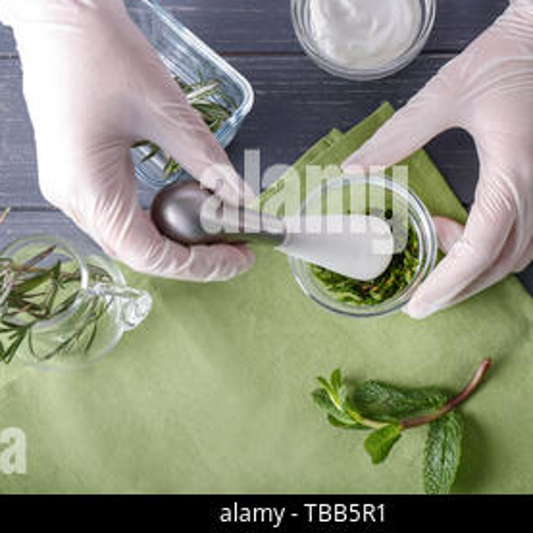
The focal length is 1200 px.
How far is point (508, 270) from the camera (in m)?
0.621
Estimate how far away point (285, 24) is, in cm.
64.4
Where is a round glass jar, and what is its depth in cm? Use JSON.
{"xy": [370, 204], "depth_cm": 62.3}
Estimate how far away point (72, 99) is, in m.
0.575
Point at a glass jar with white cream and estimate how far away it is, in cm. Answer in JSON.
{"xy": [362, 10], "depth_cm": 63.2}
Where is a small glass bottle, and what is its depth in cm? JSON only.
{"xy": [85, 310], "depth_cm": 58.9}
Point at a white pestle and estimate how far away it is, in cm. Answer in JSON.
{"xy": [287, 235], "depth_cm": 57.5}
